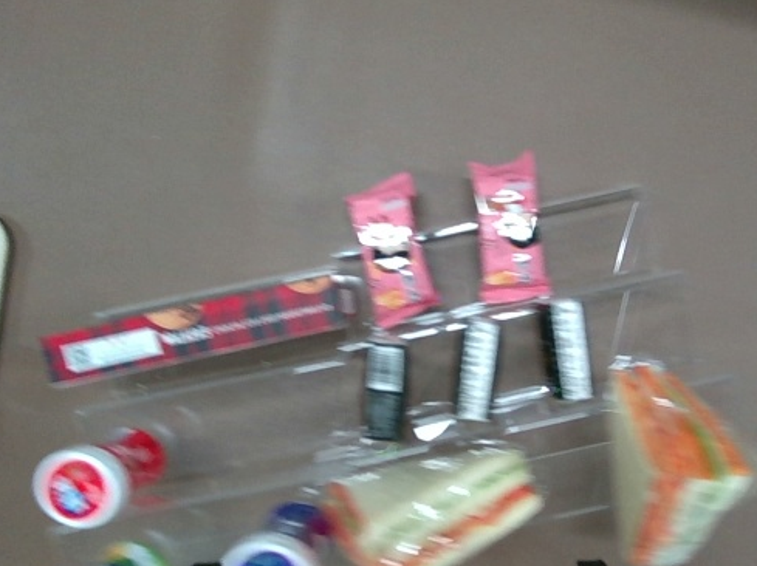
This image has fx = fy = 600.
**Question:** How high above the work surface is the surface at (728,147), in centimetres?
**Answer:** 0.0

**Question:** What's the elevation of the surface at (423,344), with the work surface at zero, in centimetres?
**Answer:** 1.6

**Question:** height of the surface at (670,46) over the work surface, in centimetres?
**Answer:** 0.0

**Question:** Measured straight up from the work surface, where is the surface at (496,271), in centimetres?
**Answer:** 6.3

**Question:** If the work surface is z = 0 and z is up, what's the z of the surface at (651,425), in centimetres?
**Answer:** 21.0

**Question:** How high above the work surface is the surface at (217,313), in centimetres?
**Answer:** 11.1

